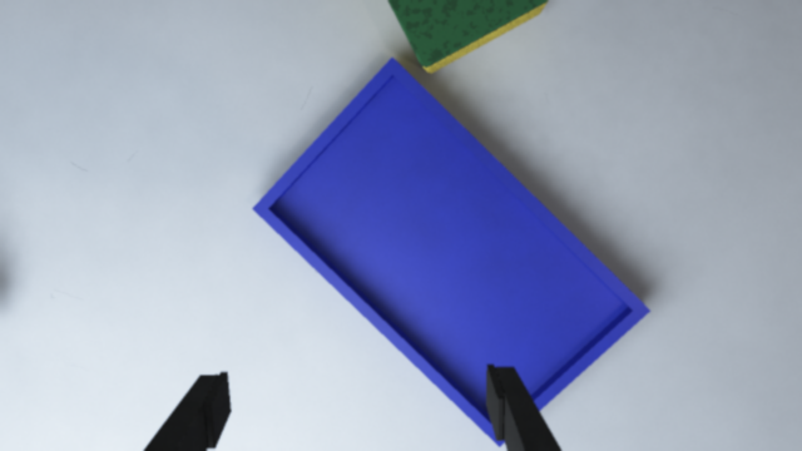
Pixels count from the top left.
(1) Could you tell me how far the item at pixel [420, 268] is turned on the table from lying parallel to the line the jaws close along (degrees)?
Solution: 45°.
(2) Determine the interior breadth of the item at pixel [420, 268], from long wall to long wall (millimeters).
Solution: 88 mm.
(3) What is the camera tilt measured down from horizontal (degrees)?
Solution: 80°.
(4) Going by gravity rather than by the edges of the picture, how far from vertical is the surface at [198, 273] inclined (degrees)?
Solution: 90°.
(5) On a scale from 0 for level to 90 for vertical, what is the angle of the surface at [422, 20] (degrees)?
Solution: 0°.
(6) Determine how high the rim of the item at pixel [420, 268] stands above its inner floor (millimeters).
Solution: 9 mm.
